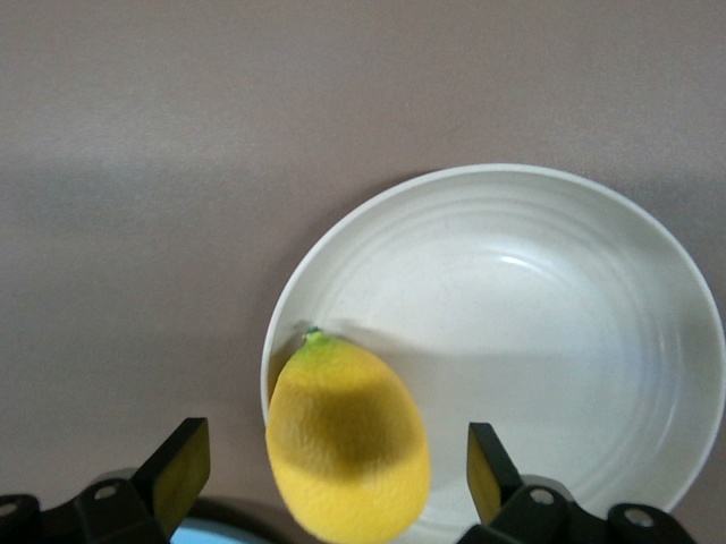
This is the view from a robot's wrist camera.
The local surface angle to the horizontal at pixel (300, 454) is 22°.
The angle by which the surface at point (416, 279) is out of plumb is 87°.
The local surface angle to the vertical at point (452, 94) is 90°.
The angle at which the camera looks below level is 79°.
